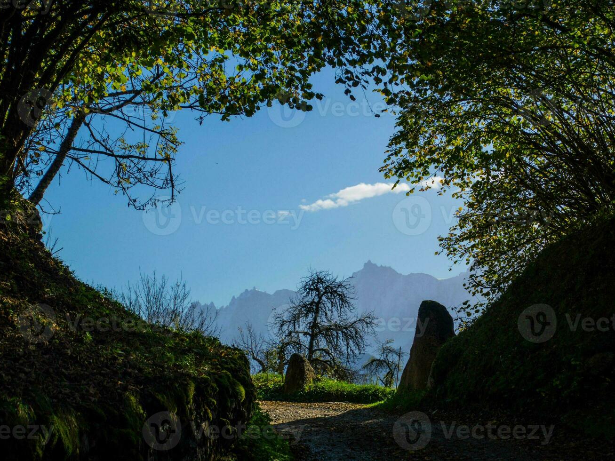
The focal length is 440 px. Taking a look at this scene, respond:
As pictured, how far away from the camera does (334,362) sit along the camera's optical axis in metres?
26.3

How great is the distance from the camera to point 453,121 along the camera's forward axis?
1231 centimetres

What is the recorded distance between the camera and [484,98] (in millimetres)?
11848

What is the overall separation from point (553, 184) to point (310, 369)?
12455mm

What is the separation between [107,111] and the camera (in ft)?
31.9

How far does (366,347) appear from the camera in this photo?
27760mm

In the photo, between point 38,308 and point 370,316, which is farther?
point 370,316

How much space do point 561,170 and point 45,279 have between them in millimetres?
12653

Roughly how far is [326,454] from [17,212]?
616 centimetres

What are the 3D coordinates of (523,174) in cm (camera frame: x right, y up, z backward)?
(647, 167, -1289)

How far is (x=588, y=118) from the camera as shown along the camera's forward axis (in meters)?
11.3

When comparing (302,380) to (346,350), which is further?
(346,350)

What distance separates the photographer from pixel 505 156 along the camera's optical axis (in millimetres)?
12471

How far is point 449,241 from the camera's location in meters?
15.3

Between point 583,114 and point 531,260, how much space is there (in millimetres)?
4192

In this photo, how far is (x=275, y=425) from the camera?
1074 centimetres

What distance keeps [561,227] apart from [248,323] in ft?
80.6

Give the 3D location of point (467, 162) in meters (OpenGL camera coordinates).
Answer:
(5.05, 2.16, -13.65)

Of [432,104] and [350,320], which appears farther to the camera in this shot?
[350,320]

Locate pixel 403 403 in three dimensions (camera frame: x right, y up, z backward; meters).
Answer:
(2.72, -4.88, -12.22)

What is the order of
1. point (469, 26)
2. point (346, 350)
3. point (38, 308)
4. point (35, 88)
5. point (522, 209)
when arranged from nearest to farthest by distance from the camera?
point (38, 308)
point (35, 88)
point (469, 26)
point (522, 209)
point (346, 350)

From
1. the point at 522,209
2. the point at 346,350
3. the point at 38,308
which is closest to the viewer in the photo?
the point at 38,308

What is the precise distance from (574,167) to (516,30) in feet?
14.5
